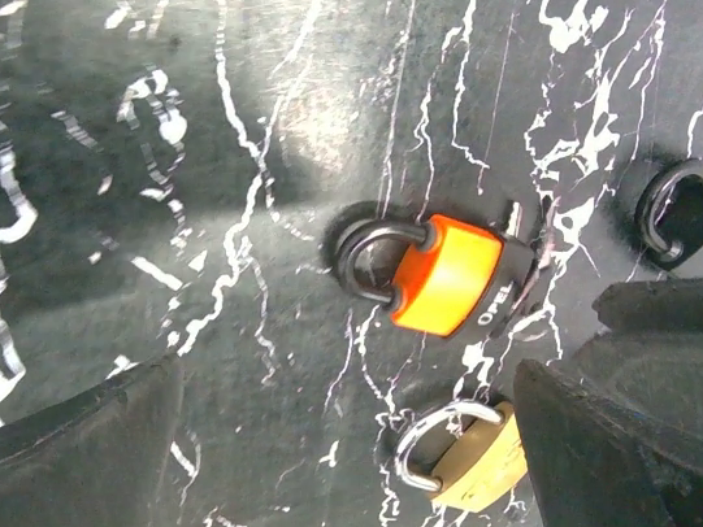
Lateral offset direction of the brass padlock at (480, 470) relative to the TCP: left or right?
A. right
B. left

A

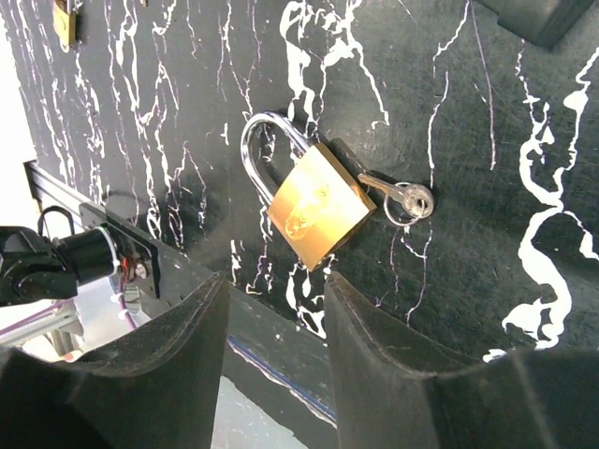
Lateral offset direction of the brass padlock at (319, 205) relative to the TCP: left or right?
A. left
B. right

B

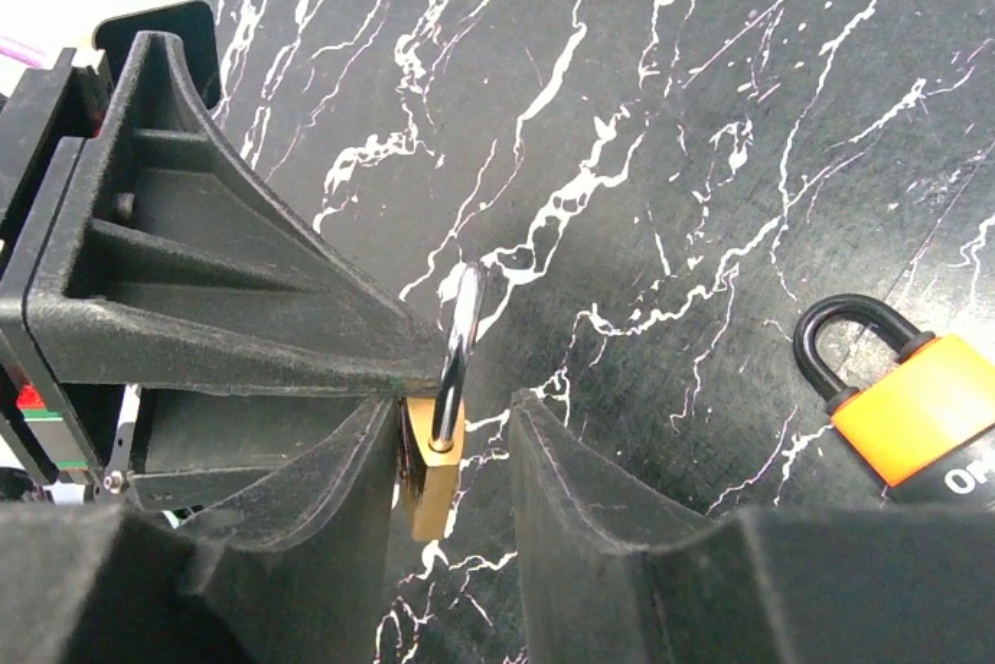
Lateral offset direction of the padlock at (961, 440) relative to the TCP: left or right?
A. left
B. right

B

